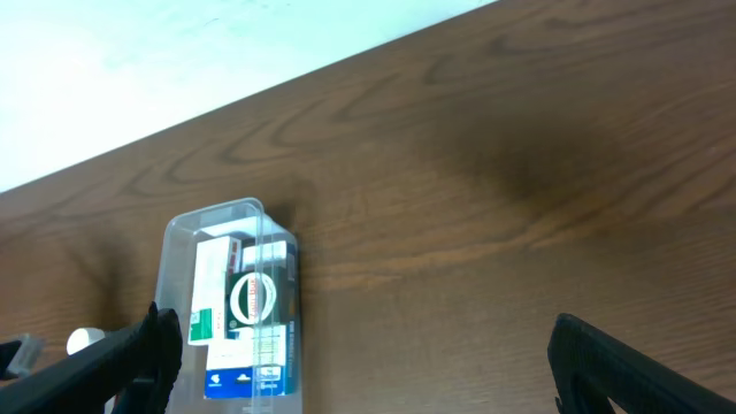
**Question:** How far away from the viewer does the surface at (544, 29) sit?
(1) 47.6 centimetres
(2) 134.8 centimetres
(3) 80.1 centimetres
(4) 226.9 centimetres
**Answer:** 1

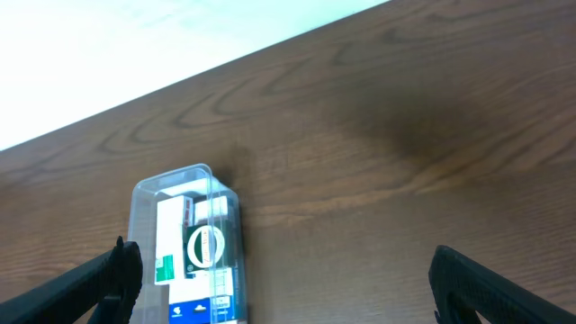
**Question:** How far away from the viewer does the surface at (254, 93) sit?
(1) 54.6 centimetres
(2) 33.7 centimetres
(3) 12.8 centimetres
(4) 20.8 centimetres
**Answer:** 1

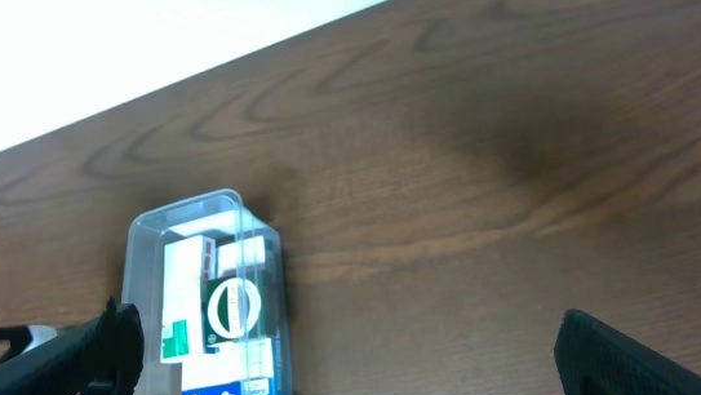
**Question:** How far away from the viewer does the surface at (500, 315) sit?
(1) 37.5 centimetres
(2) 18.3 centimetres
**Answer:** 1

